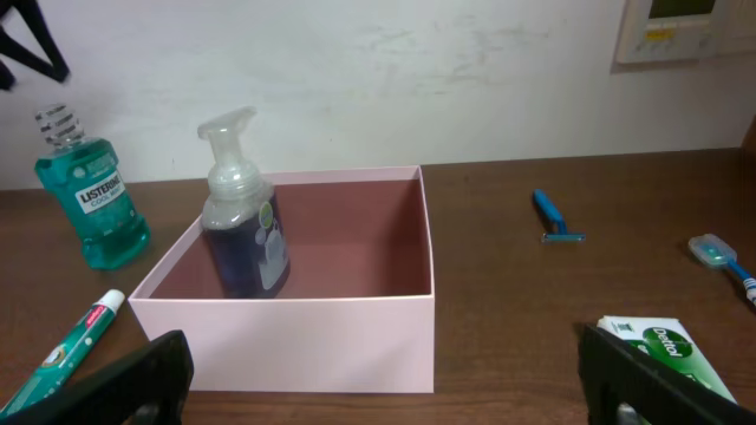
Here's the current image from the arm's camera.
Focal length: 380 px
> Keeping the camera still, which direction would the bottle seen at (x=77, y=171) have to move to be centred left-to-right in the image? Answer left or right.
right
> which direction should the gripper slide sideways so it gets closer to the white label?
left
